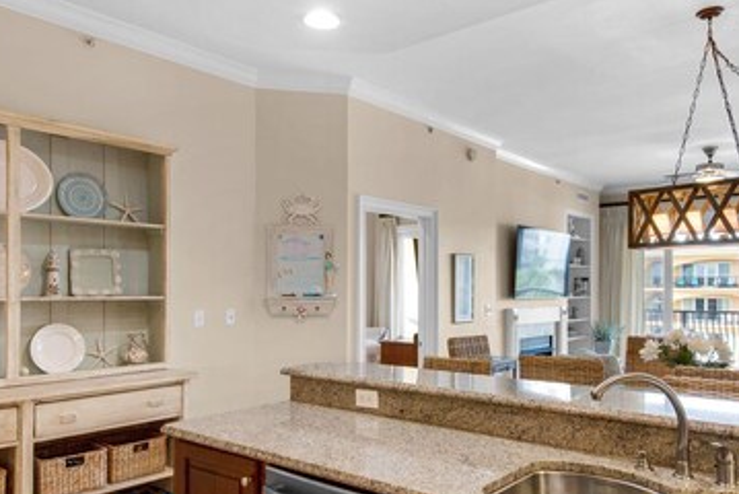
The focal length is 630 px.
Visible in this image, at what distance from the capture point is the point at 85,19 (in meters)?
3.43

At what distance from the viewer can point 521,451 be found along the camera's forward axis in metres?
1.86

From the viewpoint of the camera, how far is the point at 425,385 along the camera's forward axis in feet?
7.21

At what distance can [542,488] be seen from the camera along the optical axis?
172 cm

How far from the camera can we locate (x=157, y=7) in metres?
3.26

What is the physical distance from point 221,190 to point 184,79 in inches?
27.0

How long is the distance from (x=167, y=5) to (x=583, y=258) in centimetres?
631

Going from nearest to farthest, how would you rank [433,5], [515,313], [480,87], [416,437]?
[416,437] → [433,5] → [480,87] → [515,313]

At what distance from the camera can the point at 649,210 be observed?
3370 mm

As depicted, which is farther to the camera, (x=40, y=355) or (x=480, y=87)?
(x=480, y=87)

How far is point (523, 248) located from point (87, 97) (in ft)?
13.8

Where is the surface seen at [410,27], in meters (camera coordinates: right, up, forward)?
(0.22, 1.11, 3.28)

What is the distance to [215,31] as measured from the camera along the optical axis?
11.7ft

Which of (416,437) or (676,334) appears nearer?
(416,437)

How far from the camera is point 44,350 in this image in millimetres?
3242

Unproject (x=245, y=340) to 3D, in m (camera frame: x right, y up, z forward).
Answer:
(-0.79, -0.61, 4.12)

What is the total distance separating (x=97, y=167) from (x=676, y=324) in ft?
23.5

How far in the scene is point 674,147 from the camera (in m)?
6.08

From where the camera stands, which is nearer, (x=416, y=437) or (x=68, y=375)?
(x=416, y=437)

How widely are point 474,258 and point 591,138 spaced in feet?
5.26

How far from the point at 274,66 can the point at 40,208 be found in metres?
1.67

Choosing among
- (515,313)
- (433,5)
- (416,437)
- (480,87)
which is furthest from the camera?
(515,313)

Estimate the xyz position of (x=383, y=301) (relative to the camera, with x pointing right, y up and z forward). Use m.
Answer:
(0.20, -0.71, 8.13)
